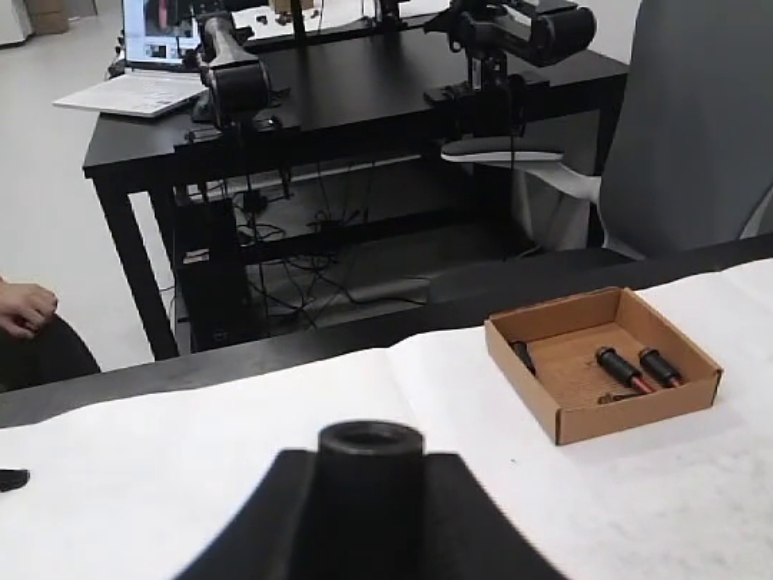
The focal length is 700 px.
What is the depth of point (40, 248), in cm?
279.4
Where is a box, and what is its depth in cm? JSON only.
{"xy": [599, 414], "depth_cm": 59.6}
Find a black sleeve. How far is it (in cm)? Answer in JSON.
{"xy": [370, 534], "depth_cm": 10.7}
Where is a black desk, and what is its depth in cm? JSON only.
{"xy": [375, 100], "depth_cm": 155.0}
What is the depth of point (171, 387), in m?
0.740
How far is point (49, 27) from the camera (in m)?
6.272
